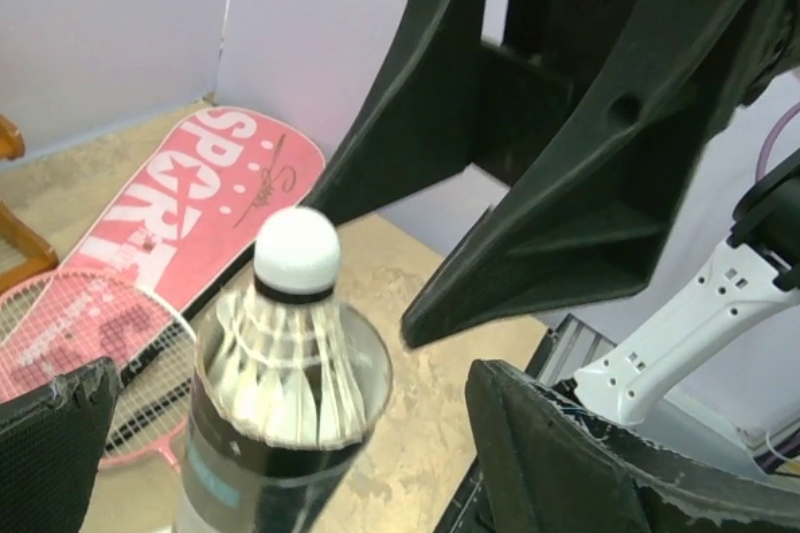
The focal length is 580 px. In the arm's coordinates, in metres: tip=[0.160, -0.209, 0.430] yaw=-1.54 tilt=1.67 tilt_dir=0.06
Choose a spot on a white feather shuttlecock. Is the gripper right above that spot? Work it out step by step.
White feather shuttlecock: pixel (289, 395)
Spot straight below the gripper: (283, 431)
Gap right in the image ≈ 0.000 m
Gap up in the image ≈ 0.008 m
Image right, in the arm's axes = (cos(yaw), sin(yaw)) = (cos(-1.54), sin(-1.54)) = (0.031, -1.000)
Image up, in the arm's axes = (-sin(yaw), cos(yaw)) = (1.000, 0.031)
Move = gap right · image right + gap up · image up = 0.000 · (0.031, -1.000) + 0.008 · (1.000, 0.031) = (0.008, 0.000) m
Target = tip + move = (0.160, -0.209) + (0.008, 0.000) = (0.168, -0.209) m
Distance to move = √(0.008² + 0.000²) = 0.008 m
Lined up (within 0.02 m)? 0.008 < 0.02, so yes
